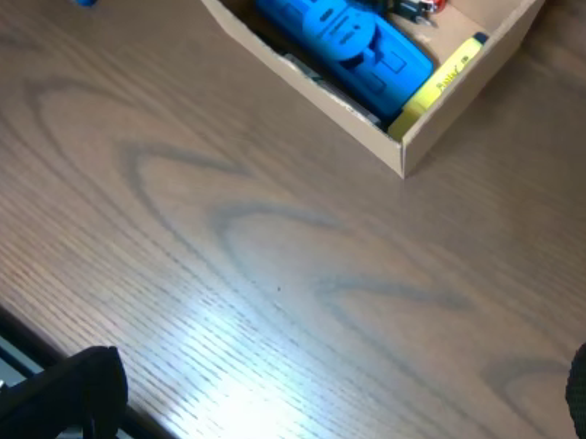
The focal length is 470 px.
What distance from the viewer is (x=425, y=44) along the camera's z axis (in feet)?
1.163

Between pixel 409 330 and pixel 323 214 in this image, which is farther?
pixel 323 214

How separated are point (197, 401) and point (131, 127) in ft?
0.743

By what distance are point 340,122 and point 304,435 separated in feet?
0.756

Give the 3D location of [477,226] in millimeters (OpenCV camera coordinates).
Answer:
(136, 5, 334)

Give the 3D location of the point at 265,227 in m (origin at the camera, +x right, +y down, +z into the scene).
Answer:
(-0.020, 0.006, 0.370)

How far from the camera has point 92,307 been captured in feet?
1.299

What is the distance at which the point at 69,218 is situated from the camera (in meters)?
0.409

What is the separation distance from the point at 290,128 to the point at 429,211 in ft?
0.415

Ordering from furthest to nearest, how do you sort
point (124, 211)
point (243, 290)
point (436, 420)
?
1. point (124, 211)
2. point (243, 290)
3. point (436, 420)

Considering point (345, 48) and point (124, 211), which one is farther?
point (124, 211)

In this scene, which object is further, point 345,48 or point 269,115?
point 269,115

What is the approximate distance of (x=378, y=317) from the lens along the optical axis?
1.127 feet

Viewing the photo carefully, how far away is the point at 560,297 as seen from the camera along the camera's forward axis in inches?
12.43

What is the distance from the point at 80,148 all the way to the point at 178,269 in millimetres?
136

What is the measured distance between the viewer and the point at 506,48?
0.970 ft

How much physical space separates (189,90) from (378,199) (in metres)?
0.181

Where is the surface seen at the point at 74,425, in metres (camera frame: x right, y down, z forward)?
(-0.038, 0.036, 0.087)

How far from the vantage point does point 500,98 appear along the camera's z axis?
1.113 feet

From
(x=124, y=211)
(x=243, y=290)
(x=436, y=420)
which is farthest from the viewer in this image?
(x=124, y=211)

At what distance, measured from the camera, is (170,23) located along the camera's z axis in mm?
408

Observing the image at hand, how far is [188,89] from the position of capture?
39.8 cm

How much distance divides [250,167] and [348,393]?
186mm
